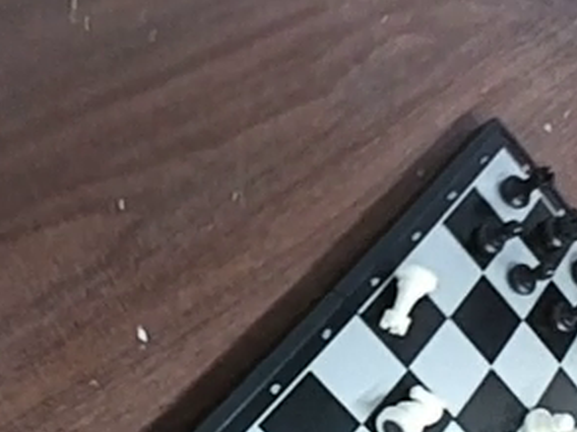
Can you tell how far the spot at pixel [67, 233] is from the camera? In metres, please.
Approx. 0.253 metres
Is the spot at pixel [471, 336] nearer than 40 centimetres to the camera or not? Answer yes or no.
Yes
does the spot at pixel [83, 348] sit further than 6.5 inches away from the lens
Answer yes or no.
Yes
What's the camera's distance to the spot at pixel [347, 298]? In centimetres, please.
Approx. 27.2 centimetres
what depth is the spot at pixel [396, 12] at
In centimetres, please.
Approx. 35.7 centimetres
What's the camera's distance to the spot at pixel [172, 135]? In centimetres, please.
Approx. 28.3 centimetres
